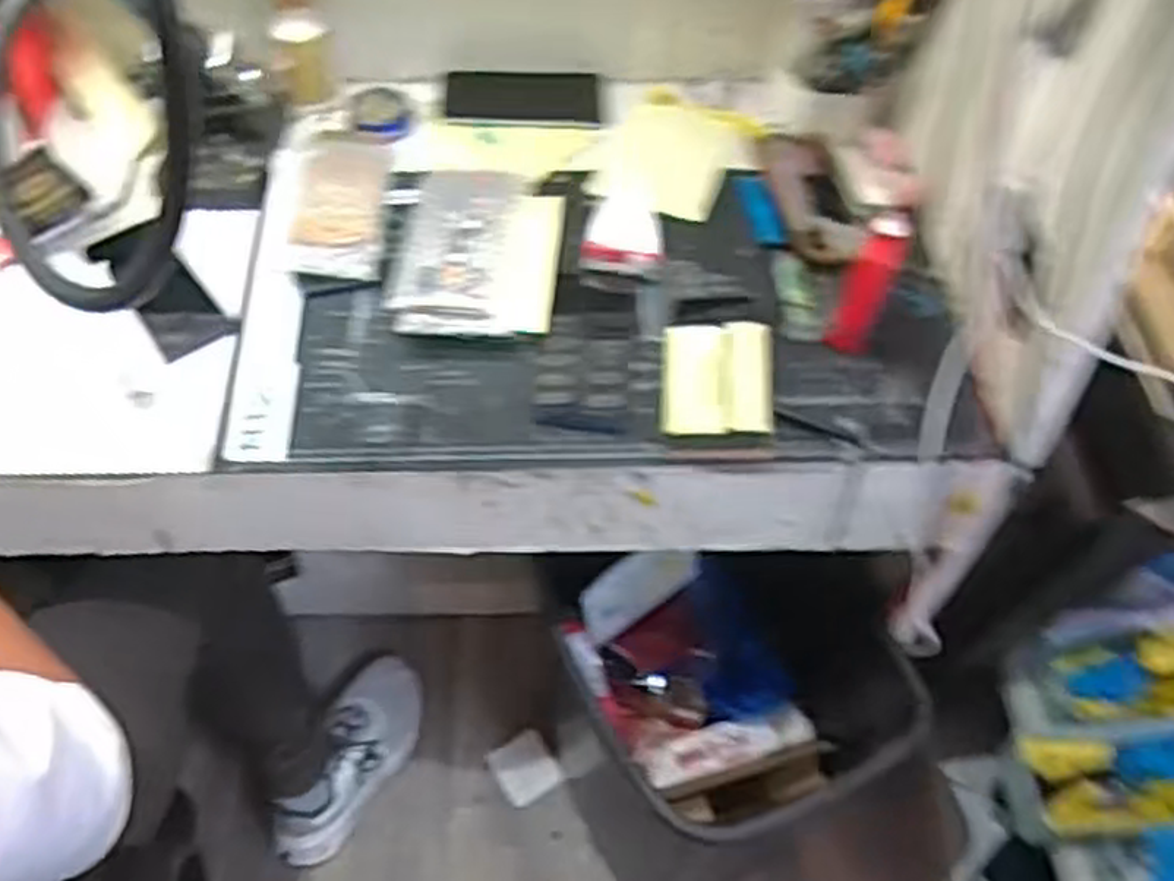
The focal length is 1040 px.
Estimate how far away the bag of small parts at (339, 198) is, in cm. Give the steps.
Edge pixels: (346, 134), (332, 278)
Real span ≈ 12.7 cm
Apparent span = sqrt((346 - 332)^2 + (278 - 134)^2) = 145 px
Depth = focal length * real span / apparent span = 1040 * 12.7 / 145 = 91.1 cm
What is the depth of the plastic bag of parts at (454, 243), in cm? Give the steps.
Edge pixels: (454, 170), (454, 336)
Real span ≈ 13.8 cm
Apparent span = 336 - 170 = 166 px
Depth = focal length * real span / apparent span = 1040 * 13.8 / 166 = 86.5 cm
